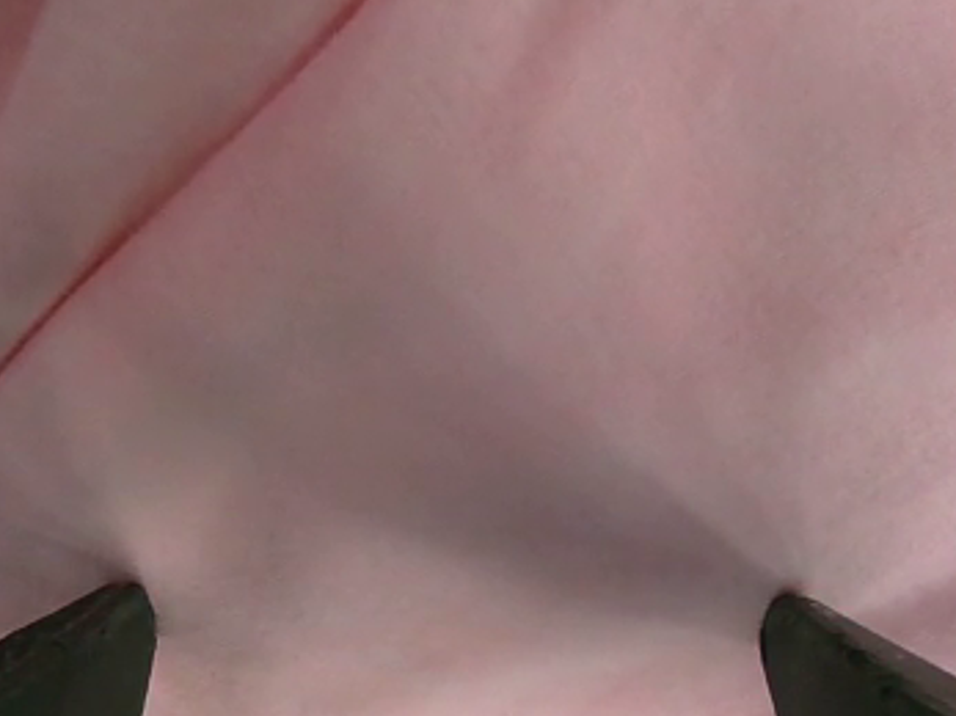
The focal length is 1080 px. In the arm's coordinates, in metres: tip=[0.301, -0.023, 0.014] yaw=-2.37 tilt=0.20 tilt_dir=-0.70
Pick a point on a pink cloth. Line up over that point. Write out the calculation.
Pink cloth: pixel (478, 251)
Where the gripper would land: (458, 622)
Gap right in the image ≈ 0.002 m
Gap up in the image ≈ 0.057 m
Image right, in the arm's axes = (cos(yaw), sin(yaw)) = (cos(-2.37), sin(-2.37)) = (-0.717, -0.697)
Image up, in the arm's axes = (-sin(yaw), cos(yaw)) = (0.697, -0.717)
Move = gap right × image right + gap up × image up = 0.002 × (-0.717, -0.697) + 0.057 × (0.697, -0.717) = (0.038, -0.042) m
Target = tip + move = (0.301, -0.023) + (0.038, -0.042) = (0.339, -0.065) m
Length of the move = √(0.038² + (-0.042)²) = 0.057 m
Lined up before the move (within 0.02 m)? 0.057 ≥ 0.02, so no
